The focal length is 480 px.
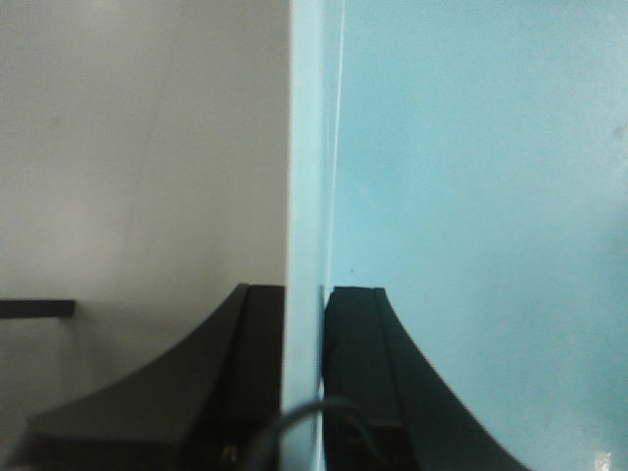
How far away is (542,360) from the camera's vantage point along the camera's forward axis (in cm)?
20.0

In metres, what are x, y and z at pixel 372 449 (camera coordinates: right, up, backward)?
(0.010, -0.035, -0.071)

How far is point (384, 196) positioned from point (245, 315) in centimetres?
13.5

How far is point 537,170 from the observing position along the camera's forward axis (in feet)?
0.613

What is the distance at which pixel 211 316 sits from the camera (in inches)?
3.92

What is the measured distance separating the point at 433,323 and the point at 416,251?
0.032 metres

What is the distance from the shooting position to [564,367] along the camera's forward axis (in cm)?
19.8

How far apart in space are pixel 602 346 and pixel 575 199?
0.061 m

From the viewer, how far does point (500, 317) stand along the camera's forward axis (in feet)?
0.661

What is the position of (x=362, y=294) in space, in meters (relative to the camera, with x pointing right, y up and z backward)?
(0.014, -0.019, -0.112)

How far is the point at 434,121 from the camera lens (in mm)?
201

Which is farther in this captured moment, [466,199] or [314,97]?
[466,199]

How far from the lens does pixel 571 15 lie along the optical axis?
0.607 ft

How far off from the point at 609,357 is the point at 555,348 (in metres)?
0.020

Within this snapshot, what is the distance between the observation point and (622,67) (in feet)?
0.599

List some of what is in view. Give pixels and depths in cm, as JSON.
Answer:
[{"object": "thin blue wall", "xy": [304, 147], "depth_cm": 8.9}]

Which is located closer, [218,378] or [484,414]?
[218,378]

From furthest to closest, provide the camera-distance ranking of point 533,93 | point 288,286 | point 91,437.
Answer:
point 533,93, point 288,286, point 91,437
